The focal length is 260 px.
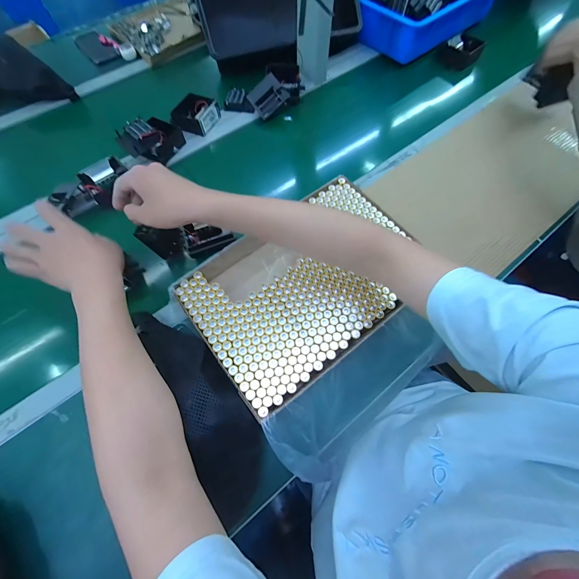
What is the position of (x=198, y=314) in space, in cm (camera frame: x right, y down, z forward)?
(-14.2, 3.9, 40.9)

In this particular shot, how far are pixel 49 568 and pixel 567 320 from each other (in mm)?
647

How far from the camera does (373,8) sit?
26.22 inches

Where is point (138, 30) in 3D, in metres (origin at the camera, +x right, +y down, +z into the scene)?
(-0.466, -0.798, 0.813)

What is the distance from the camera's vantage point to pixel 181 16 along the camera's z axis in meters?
0.85

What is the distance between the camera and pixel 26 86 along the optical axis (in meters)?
0.65

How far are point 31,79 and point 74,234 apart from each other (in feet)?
2.06

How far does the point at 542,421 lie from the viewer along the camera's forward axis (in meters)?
0.20

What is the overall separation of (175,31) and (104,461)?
1.14 m

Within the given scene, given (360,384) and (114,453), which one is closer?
(114,453)

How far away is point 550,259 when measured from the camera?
0.71 meters

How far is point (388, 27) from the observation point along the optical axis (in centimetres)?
67.3

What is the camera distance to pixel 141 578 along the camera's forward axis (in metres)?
0.21

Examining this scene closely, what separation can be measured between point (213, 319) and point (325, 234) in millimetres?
211

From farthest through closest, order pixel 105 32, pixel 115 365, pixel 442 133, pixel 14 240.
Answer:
1. pixel 105 32
2. pixel 442 133
3. pixel 14 240
4. pixel 115 365

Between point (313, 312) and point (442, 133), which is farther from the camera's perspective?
point (442, 133)

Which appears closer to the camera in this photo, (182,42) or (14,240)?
(14,240)

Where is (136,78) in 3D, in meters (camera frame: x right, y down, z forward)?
(-0.446, -0.614, 0.769)

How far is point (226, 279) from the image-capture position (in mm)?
477

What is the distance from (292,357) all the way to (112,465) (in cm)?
23.0

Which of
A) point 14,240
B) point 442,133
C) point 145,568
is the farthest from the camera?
point 442,133

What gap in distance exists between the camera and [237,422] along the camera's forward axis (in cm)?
33.6

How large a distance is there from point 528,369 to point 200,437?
33.1 centimetres
